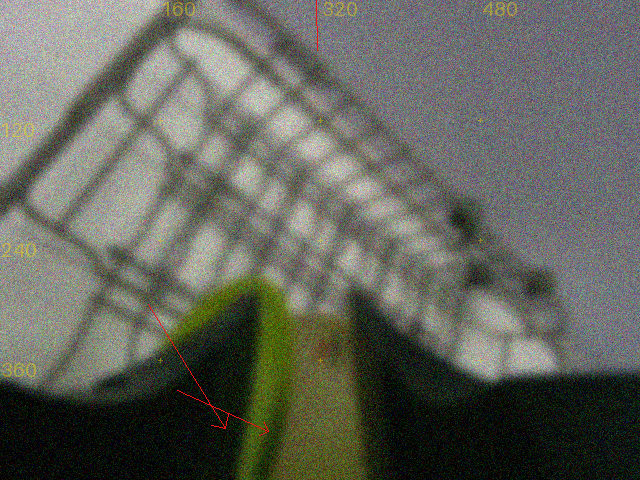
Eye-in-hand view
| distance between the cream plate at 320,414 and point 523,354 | 39 cm. |
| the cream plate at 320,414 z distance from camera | 22 cm. |
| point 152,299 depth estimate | 27 cm. |
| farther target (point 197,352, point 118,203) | Point 118,203. |
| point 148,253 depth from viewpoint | 28 cm. |
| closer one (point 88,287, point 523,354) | Point 88,287. |
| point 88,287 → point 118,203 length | 6 cm. |
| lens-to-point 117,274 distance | 26 cm. |
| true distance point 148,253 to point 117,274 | 2 cm. |
